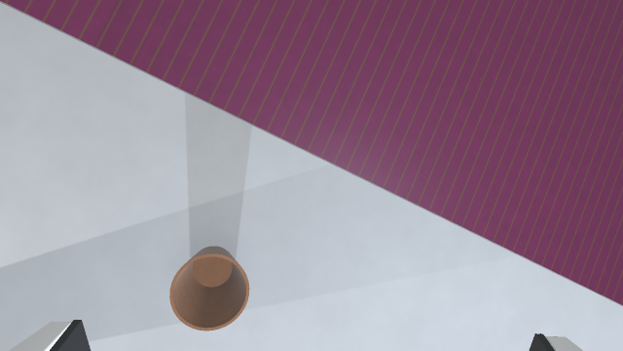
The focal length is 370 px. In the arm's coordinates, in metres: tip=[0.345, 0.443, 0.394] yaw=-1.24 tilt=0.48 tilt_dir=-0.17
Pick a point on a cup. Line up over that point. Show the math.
Cup: pixel (209, 290)
Spot straight below the gripper: (236, 203)
Gap right in the picture ≈ -0.030 m
Gap up in the picture ≈ -0.105 m
Picture right, in the arm's axes = (cos(yaw), sin(yaw)) = (cos(-1.24), sin(-1.24)) = (0.325, -0.946)
Picture up, in the arm's axes = (-sin(yaw), cos(yaw)) = (0.946, 0.325)
Move = gap right × picture right + gap up × picture up = -0.030 × (0.325, -0.946) + (-0.105) × (0.946, 0.325) = (-0.109, -0.006) m
Target = tip + move = (0.345, 0.443) + (-0.109, -0.006) = (0.236, 0.437) m
Distance to move = √((-0.109)² + (-0.006)²) = 0.109 m
Lined up before moving (within 0.02 m)? 0.109 ≥ 0.02, so no
